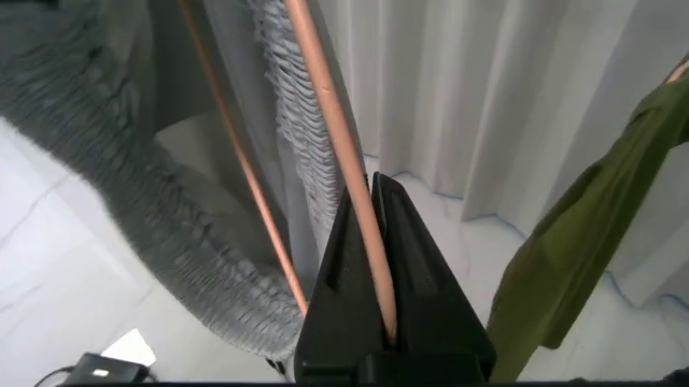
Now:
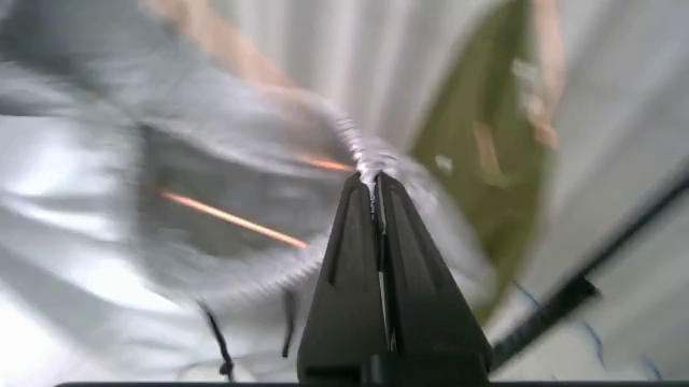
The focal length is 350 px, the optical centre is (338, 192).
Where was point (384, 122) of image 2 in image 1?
[500, 113]
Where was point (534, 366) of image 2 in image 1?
out of view
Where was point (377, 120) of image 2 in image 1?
[491, 112]
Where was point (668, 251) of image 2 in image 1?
out of view
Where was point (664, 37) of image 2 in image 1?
out of view
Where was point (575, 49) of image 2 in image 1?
out of view
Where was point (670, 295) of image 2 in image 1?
out of view
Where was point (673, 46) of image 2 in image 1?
out of view
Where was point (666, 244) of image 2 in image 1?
out of view
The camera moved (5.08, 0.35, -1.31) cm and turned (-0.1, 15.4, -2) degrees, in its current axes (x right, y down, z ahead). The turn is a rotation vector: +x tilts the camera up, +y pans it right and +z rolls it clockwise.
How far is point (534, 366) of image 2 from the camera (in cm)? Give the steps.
Match in image 1: out of view, so can't triangulate
Depth ≈ 114.6 cm
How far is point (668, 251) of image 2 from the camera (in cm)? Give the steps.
Match in image 1: out of view, so can't triangulate
Depth ≈ 93.5 cm
